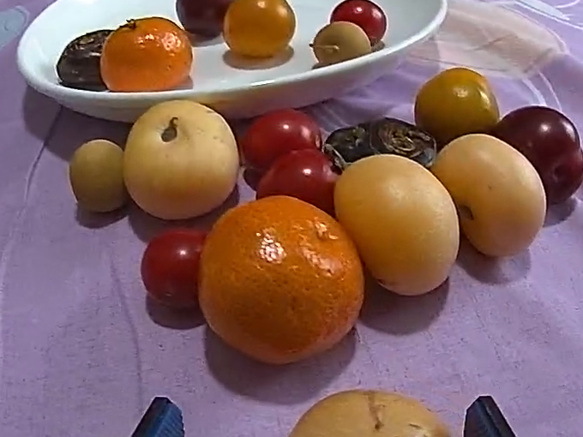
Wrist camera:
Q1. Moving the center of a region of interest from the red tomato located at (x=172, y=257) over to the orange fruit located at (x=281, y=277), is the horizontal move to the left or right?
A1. right

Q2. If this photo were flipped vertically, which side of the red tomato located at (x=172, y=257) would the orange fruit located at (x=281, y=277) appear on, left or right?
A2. right

